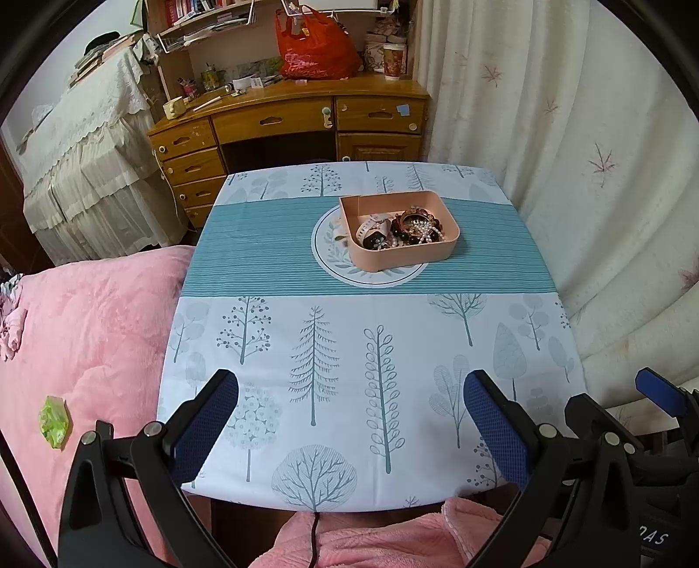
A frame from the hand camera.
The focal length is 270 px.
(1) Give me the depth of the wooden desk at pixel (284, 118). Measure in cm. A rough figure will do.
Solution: 83
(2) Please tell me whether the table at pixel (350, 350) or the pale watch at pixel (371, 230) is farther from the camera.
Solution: pale watch
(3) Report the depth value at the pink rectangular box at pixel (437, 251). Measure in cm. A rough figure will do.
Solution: 39
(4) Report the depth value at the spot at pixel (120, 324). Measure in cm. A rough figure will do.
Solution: 50
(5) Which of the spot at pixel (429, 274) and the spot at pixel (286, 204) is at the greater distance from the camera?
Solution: spot at pixel (286, 204)
